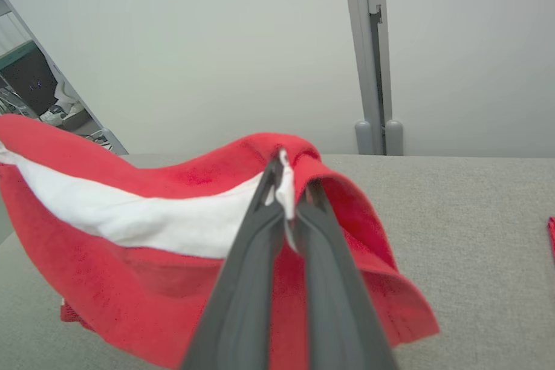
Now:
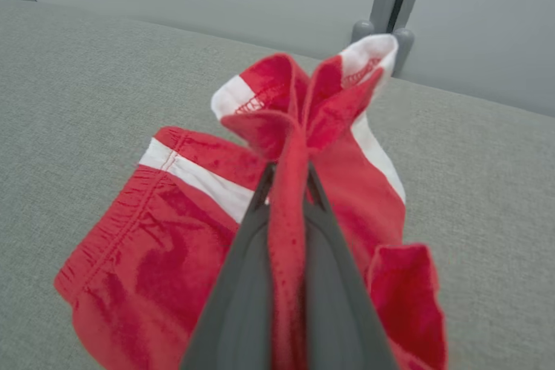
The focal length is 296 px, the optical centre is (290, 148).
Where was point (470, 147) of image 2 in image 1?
[424, 187]
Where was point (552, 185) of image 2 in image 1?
[486, 201]
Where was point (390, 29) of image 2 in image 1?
[383, 123]
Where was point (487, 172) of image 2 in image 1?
[436, 201]
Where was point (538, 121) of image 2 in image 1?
[478, 162]
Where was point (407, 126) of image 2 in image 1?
[379, 182]
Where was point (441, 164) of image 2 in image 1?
[403, 201]
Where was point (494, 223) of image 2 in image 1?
[441, 230]
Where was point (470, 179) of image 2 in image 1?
[423, 207]
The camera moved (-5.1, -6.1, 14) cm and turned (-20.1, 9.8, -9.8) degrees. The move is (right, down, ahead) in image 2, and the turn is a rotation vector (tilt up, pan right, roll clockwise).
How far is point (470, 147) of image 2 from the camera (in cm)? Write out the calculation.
Same point in image 1: (424, 187)
Lens distortion: small
Corrected for the turn = (424, 187) rotated by (20.1, -9.8, 9.8) degrees = (368, 100)
Disparity in x = 368 - 470 = -102 px
Pixels from centre = 368 - 290 = 78 px
Depth = (focal length * move right - pixels from centre * move ahead) / disparity = (296 * (-5.1) - 78 * 14) / (-102) = (-1509.6 - 1092) / (-102) = -2601.6 / (-102) = 25.5 cm
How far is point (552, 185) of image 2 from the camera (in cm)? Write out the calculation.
Same point in image 1: (486, 201)
Lens distortion: too large to triangulate
Depth by eye ~ 23.0 cm
